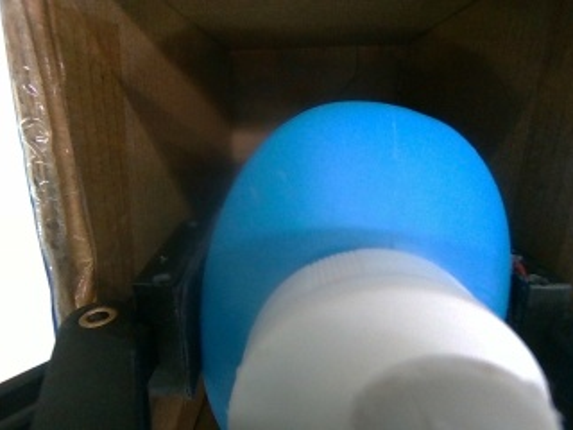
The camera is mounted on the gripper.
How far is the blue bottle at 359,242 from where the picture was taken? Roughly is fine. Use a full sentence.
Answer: From the lens, the blue bottle at 359,242 is about 7 centimetres away.
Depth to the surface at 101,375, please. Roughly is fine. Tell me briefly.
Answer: The surface at 101,375 is at a depth of 6 centimetres.
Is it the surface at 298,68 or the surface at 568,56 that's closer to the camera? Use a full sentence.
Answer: Looking at the surface at 298,68 and the surface at 568,56, what sits nearer the lens is the surface at 568,56.
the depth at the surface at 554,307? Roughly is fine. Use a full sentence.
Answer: From where the picture was taken, the surface at 554,307 is about 7 centimetres away.
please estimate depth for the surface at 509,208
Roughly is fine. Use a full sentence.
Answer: Looking through the camera, the surface at 509,208 is about 8 centimetres away.
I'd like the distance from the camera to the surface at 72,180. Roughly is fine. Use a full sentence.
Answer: The range from the camera to the surface at 72,180 is 7 centimetres.
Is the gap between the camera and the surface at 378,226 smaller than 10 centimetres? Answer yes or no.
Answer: yes
